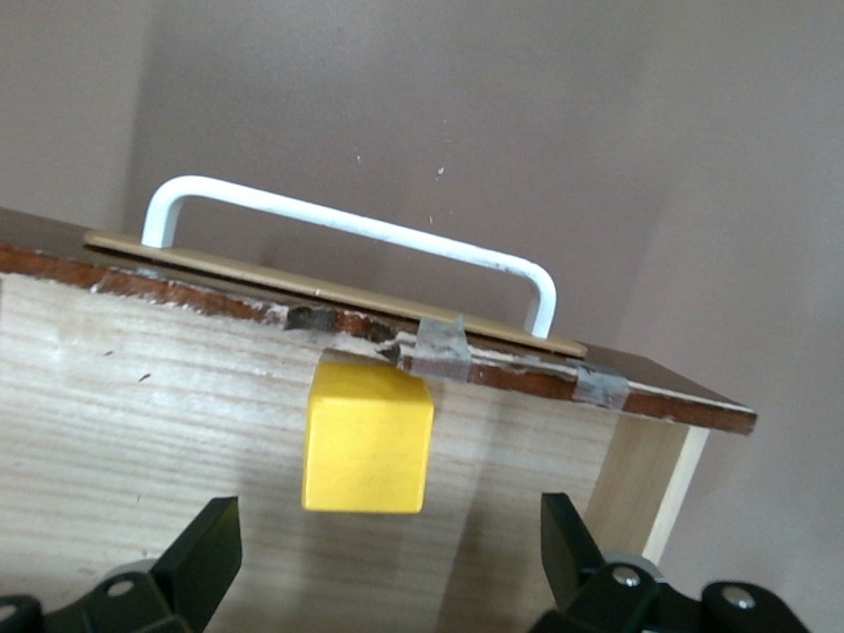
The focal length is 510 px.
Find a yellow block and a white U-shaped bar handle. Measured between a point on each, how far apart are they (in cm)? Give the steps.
Yellow block: pixel (371, 414), depth ≈ 19.6 cm
White U-shaped bar handle: pixel (165, 205), depth ≈ 18.9 cm
Difference across the image ≈ 11.0 cm
Depth difference = 19.6 − 18.9 = 0.7 cm
Distance = √(difference across the image² + depth difference²) = √(11.0² + 0.7²) = 11.0 cm
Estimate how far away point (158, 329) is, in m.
0.227
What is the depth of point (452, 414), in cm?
25.4
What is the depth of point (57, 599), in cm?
24.6
